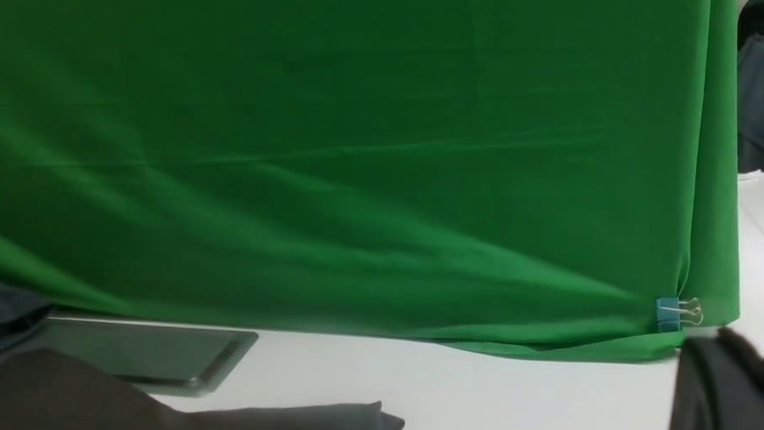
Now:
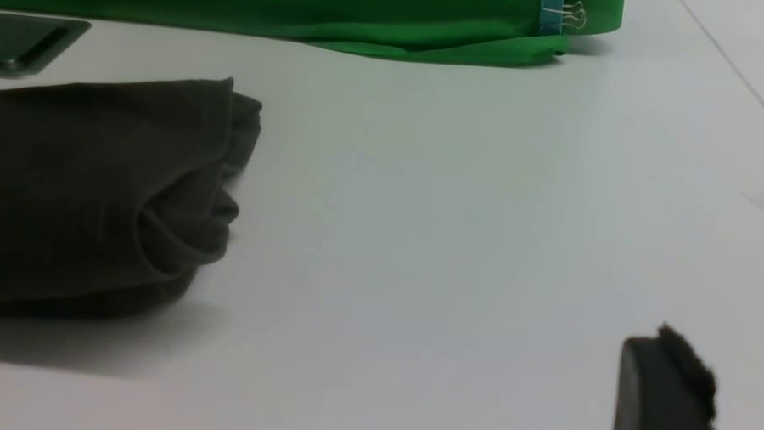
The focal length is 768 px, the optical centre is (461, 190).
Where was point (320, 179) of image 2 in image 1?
out of view
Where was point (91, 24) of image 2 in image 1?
[258, 335]
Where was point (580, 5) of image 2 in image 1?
[695, 302]
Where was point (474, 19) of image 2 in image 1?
[594, 317]
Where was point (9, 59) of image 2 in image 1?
[192, 377]
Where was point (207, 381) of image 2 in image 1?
out of view
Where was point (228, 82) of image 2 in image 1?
[377, 404]
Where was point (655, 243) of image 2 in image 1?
out of view
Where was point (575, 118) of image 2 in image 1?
hidden
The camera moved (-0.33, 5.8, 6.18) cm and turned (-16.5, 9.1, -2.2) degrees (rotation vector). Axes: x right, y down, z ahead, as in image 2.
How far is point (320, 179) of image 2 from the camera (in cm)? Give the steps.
In image 1: out of view, so can't triangulate
Depth by eye ≈ 47.4 cm
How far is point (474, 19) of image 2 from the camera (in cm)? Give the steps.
In image 1: (594, 317)
Lens distortion: small
Corrected for the turn = (594, 317) rotated by (16.5, -9.1, 2.2) degrees = (469, 96)
Shift in y = 96 − 19 = 77 px
Pixels from centre = 96 − 190 = -94 px
Depth = (focal length × move down − pixels from centre × move ahead) ÷ shift = (768 × 5.8 − (-94) × 6.18) ÷ 77 = (4454.4 − (-580.92)) ÷ 77 = 5035.32 ÷ 77 = 65.4 cm
